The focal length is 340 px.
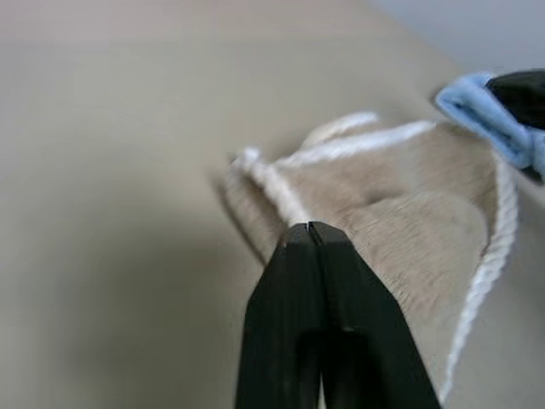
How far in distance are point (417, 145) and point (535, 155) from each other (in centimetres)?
23.5

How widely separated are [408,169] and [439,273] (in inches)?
3.31

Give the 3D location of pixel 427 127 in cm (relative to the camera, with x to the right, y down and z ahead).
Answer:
(11.2, -5.7, 24.0)

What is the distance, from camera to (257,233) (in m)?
0.165

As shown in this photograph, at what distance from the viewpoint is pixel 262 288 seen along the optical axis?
2.68 inches

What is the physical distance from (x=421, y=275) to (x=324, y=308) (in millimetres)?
92

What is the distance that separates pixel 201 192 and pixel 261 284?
12.6 centimetres

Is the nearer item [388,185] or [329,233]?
[329,233]

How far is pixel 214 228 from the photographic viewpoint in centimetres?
17.7

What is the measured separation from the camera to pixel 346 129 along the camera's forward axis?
0.218 m

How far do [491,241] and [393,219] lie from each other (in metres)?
0.072

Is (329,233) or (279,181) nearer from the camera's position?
(329,233)

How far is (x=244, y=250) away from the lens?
0.566 feet

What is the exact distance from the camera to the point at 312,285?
0.212 feet

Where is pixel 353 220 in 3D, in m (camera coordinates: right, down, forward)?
(0.037, 0.007, 0.154)

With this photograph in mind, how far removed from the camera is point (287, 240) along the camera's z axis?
0.079 meters

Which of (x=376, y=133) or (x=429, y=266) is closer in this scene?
(x=429, y=266)

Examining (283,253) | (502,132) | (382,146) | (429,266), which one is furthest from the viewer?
(502,132)

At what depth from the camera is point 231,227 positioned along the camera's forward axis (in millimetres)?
180

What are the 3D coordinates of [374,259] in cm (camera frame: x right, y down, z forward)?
(4.2, 2.2, 13.9)

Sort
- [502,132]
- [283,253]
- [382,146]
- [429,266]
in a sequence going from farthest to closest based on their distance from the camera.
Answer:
[502,132]
[382,146]
[429,266]
[283,253]

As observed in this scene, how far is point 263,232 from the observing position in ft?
0.530

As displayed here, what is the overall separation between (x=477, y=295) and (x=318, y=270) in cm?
12.2
